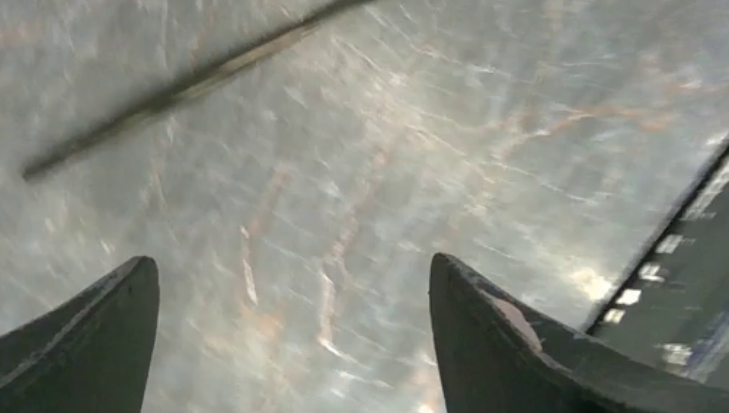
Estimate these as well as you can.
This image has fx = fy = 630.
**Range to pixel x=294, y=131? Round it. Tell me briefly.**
Around 10 inches.

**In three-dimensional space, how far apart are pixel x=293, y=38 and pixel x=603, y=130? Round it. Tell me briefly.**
Looks like 6 inches.

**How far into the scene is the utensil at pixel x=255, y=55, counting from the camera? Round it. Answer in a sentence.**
The utensil at pixel x=255, y=55 sits about 10 inches away.

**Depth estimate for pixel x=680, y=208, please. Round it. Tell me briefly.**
Around 13 inches.

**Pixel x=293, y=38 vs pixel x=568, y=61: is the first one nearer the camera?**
yes

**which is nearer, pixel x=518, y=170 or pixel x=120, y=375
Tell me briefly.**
Pixel x=120, y=375.

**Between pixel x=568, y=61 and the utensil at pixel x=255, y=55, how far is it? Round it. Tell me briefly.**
Straight line: 6 inches.

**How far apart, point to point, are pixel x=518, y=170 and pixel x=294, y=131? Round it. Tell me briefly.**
4 inches or so.

